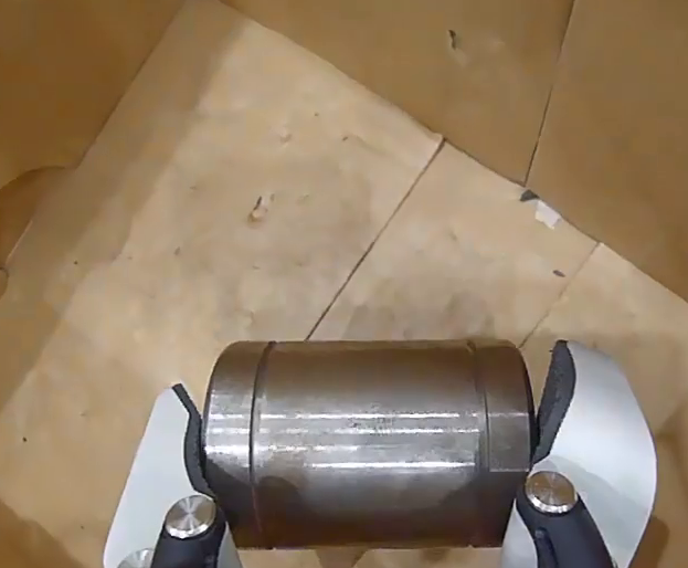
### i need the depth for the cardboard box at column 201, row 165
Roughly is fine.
Looks like 0.21 m.

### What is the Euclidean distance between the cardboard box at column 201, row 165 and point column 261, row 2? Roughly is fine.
Around 0.06 m.

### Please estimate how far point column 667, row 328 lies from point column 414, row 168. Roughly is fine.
It comes to 0.10 m.

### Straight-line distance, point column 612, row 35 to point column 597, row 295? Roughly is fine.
Roughly 0.10 m in a straight line.

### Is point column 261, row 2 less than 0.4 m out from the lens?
yes

